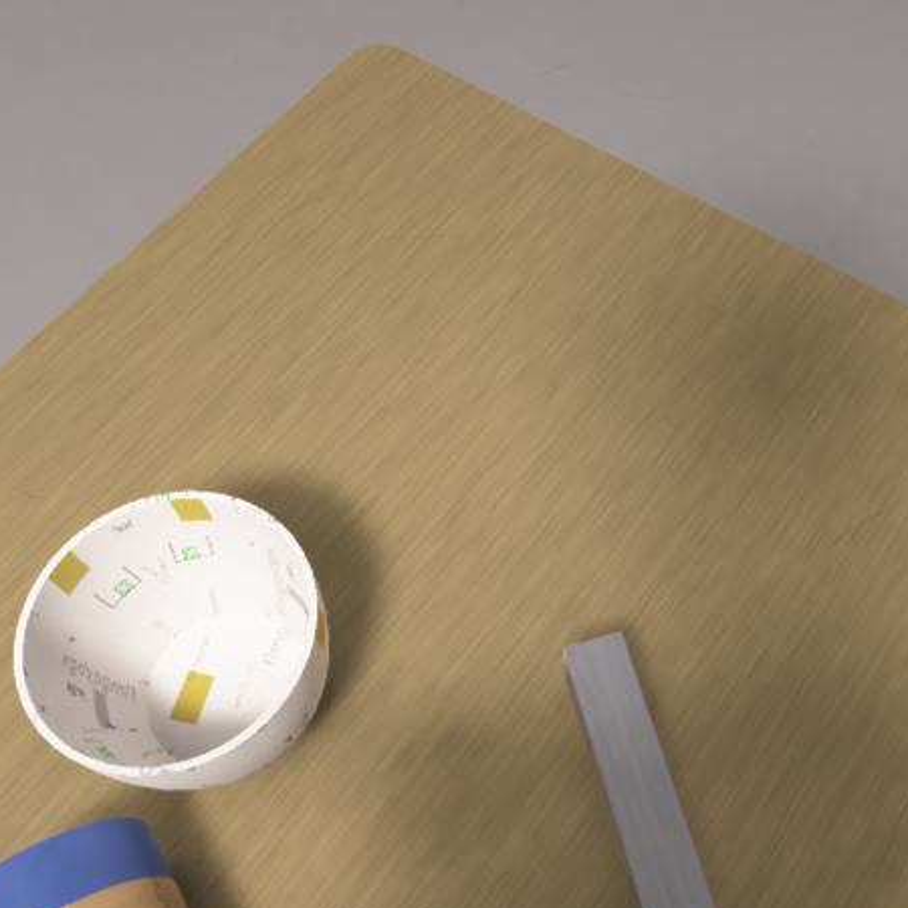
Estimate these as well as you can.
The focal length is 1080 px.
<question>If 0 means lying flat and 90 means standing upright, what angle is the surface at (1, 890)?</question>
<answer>approximately 4°</answer>
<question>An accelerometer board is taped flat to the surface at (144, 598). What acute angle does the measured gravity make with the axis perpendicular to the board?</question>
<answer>approximately 74°</answer>
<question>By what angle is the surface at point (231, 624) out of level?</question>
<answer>approximately 1°</answer>
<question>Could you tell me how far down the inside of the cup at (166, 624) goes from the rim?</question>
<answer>approximately 1.9 inches</answer>
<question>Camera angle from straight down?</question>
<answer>approximately 30°</answer>
